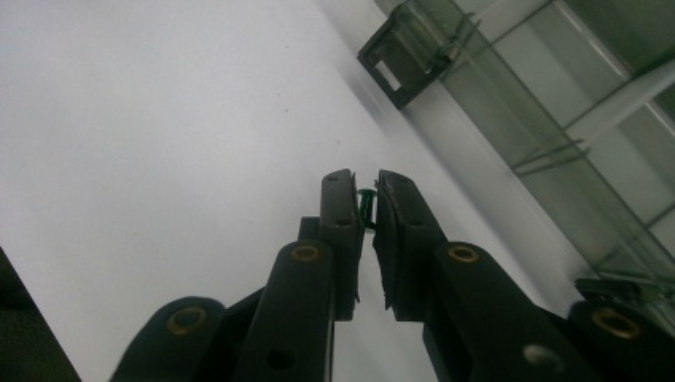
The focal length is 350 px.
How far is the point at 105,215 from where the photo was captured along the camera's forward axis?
0.142 m

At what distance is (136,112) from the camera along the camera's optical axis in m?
0.146

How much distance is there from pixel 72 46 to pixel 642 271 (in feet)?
0.754

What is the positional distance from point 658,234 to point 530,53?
8.6cm

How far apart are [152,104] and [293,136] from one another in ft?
0.205

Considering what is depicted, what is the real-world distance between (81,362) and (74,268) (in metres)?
0.037

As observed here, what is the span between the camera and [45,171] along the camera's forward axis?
14.5cm

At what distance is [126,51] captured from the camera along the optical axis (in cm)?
14.9

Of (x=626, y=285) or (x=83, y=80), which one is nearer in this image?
(x=626, y=285)

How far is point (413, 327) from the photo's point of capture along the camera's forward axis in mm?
133

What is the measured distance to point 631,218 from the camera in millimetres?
95

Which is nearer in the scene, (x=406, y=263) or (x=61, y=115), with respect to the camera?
(x=406, y=263)

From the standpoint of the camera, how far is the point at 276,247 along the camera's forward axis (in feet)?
0.454

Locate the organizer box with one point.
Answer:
(557,120)

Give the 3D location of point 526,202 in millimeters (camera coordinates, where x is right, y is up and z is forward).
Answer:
(75, -5, 136)

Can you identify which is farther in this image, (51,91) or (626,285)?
(51,91)

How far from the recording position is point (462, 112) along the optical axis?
0.466ft

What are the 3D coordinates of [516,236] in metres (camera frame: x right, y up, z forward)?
(0.071, -0.018, 0.135)
